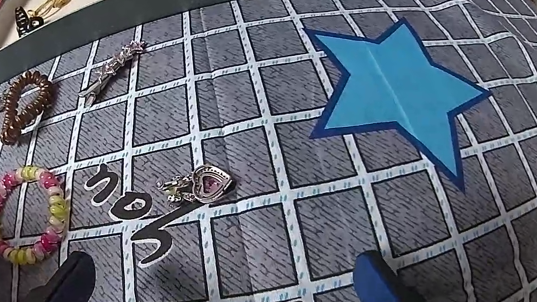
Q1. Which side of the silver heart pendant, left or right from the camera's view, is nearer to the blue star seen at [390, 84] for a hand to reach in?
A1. Right.

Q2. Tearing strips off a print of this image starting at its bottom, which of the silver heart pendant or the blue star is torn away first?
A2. The silver heart pendant.

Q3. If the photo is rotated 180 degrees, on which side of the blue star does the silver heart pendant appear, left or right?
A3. Right.

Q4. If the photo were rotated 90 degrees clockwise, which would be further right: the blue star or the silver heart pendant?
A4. The blue star.

